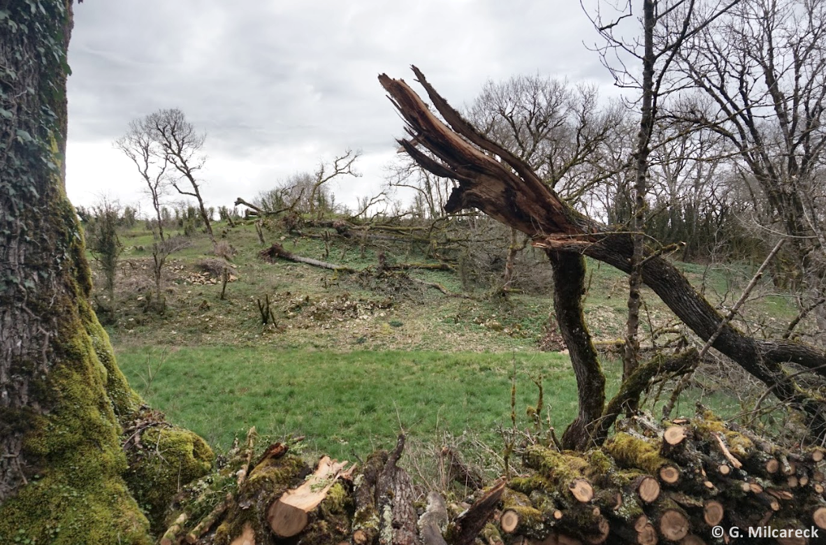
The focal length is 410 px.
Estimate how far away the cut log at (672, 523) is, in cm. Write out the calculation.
Edge pixels: (674, 509), (674, 541)
Real size ≈ 16.1 cm
Size in the image = 541 − 509 = 32 px
Depth = focal length × real size ÷ size in the image = 410 × 16.1 ÷ 32 = 206.3 cm
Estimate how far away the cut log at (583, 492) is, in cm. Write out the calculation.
Edge pixels: (569, 490), (593, 490)
Real size ≈ 13.1 cm
Size in the image = 593 − 569 = 24 px
Depth = focal length × real size ÷ size in the image = 410 × 13.1 ÷ 24 = 223.8 cm
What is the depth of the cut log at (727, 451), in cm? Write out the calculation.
Edge pixels: (712, 433), (740, 468)
Real size ≈ 24.3 cm
Size in the image = √((740 − 712)² + (468 − 433)²) = 45 px
Depth = focal length × real size ÷ size in the image = 410 × 24.3 ÷ 45 = 221.4 cm
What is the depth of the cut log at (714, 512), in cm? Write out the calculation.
Edge pixels: (711, 500), (711, 527)
Real size ≈ 13.9 cm
Size in the image = 527 − 500 = 27 px
Depth = focal length × real size ÷ size in the image = 410 × 13.9 ÷ 27 = 211.1 cm
